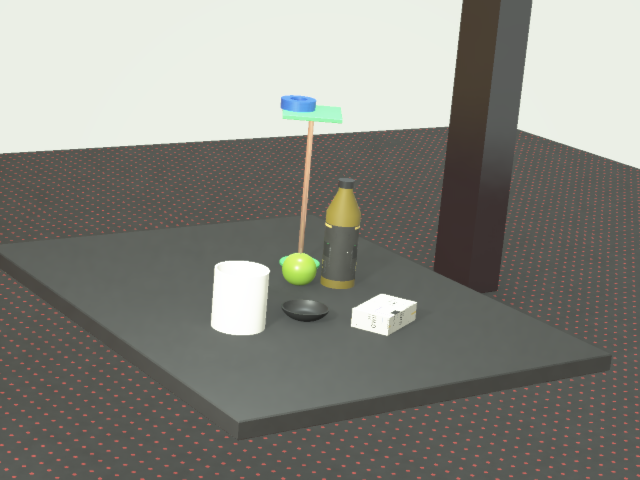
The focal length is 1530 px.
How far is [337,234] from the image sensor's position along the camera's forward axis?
2763 millimetres

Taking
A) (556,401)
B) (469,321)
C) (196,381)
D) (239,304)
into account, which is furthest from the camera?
(556,401)

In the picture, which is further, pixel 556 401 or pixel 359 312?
pixel 556 401

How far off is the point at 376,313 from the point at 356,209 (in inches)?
10.51

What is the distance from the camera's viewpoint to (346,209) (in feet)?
9.037

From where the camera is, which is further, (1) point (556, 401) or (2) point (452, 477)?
(1) point (556, 401)

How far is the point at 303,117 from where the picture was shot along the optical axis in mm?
2774

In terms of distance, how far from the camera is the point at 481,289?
578.2cm

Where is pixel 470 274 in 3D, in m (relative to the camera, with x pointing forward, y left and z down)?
(5.728, -0.563, 0.129)

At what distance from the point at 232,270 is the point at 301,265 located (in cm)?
22.5

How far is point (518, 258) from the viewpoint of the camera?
629.4 centimetres

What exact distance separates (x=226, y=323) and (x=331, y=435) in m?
1.919

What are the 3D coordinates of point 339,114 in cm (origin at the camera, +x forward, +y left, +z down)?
(281.7, -3.6, -23.1)

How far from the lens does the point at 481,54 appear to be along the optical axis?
18.233 ft

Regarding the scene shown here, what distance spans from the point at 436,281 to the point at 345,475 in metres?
1.359

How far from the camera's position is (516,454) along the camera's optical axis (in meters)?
4.349

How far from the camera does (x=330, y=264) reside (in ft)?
9.127
